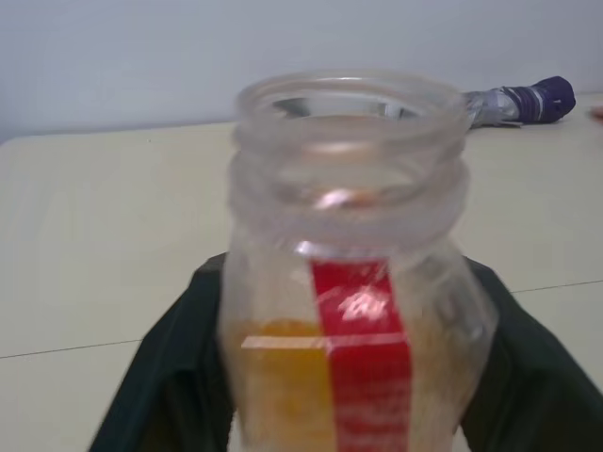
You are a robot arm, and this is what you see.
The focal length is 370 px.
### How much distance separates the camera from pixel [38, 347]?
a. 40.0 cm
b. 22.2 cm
b.

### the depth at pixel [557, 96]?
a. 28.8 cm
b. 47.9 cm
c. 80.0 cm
b.

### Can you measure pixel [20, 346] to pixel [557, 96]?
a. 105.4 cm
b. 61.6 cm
b.

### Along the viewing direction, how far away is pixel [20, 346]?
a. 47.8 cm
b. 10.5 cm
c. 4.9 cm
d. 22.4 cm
d.

